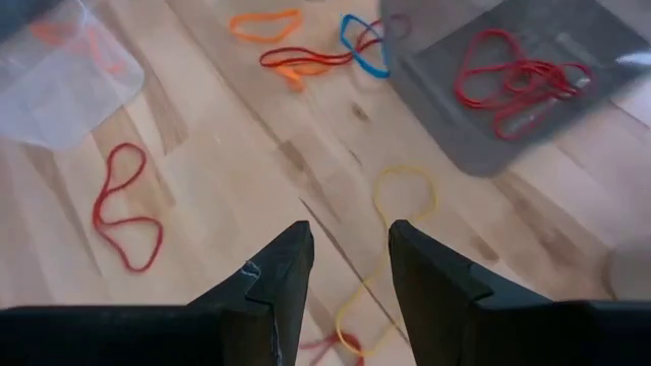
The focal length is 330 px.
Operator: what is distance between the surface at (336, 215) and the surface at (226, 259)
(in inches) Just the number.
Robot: 3.7
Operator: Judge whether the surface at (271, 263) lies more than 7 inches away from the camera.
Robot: Nope
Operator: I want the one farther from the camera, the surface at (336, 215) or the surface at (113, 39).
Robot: surface at (113, 39)
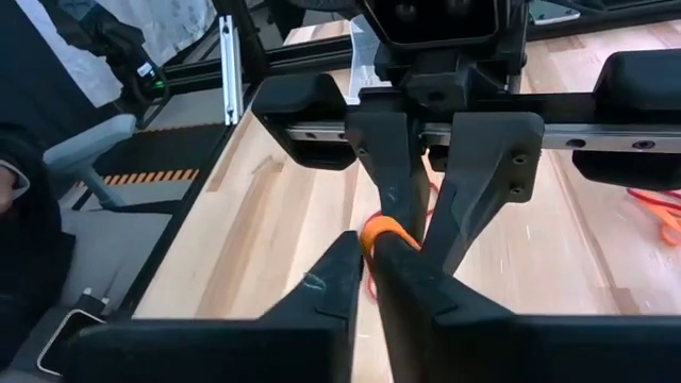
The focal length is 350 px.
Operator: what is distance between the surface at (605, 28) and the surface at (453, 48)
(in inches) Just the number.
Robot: 16.8
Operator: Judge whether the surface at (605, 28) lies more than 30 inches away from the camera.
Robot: Nope
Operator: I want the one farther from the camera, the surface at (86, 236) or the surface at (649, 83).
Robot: surface at (86, 236)
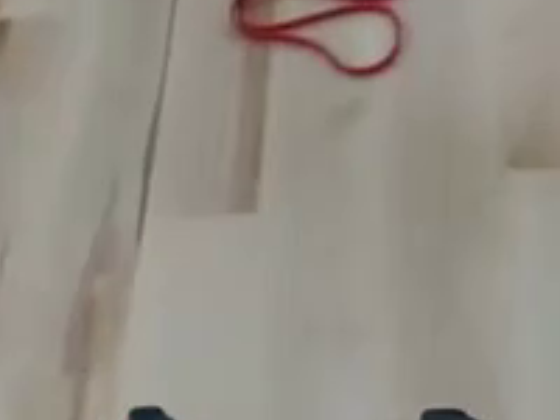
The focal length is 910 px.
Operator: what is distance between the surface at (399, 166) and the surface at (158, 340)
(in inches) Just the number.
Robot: 4.2
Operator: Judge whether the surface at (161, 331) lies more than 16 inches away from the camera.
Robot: Nope
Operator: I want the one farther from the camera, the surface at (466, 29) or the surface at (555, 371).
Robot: surface at (466, 29)
